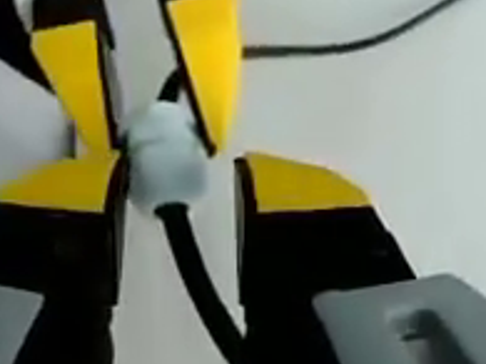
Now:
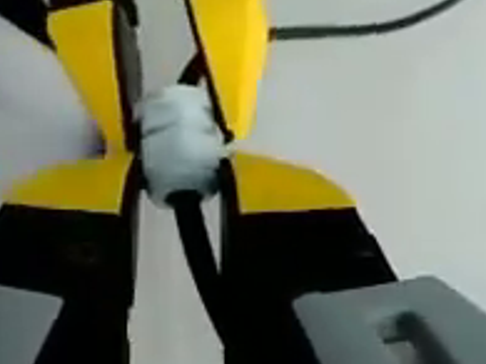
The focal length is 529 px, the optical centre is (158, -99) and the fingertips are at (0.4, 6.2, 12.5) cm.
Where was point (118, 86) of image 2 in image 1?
[103, 102]
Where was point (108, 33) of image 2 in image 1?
[93, 52]
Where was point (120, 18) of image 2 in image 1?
[101, 39]
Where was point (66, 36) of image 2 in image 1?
[50, 54]
